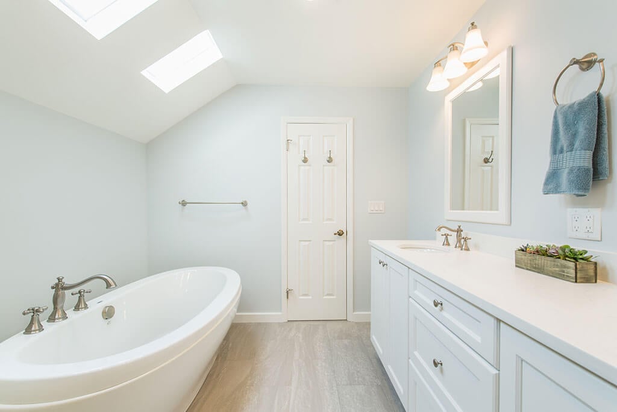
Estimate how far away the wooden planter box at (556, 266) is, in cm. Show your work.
Endpoints: (514, 262), (597, 274)
Real size: about 30.4 cm
Size in pixels = sqrt((597 - 514)^2 + (274 - 262)^2) = 84 px
Focal length: about 230 px
Depth = focal length * real size / size in pixels = 230 * 30.4 / 84 = 83.2 cm
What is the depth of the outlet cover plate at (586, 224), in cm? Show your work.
Endpoints: (566, 224), (601, 224)
Real size: about 13.0 cm
Size in pixels = 601 - 566 = 35 px
Depth = focal length * real size / size in pixels = 230 * 13.0 / 35 = 85.4 cm
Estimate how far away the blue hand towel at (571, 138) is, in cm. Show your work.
Endpoints: (590, 92), (585, 196)
Real size: about 37.0 cm
Size in pixels = sqrt((590 - 585)^2 + (196 - 92)^2) = 104 px
Depth = focal length * real size / size in pixels = 230 * 37.0 / 104 = 81.8 cm
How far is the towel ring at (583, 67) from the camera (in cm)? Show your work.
Endpoints: (552, 86), (605, 69)
Real size: about 20.4 cm
Size in pixels = sqrt((605 - 552)^2 + (86 - 69)^2) = 56 px
Depth = focal length * real size / size in pixels = 230 * 20.4 / 56 = 83.8 cm
